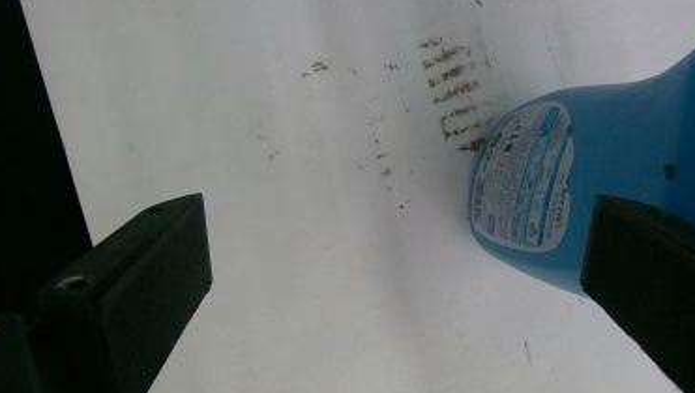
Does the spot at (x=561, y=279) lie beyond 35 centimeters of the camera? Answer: No.
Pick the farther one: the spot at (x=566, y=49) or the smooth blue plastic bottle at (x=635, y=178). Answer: spot at (x=566, y=49)
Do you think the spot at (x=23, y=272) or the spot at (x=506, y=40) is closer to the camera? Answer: spot at (x=506, y=40)
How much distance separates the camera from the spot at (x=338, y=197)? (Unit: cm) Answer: 24.6
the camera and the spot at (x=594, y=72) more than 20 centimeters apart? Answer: Yes.
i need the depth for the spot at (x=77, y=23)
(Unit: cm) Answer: 24.5
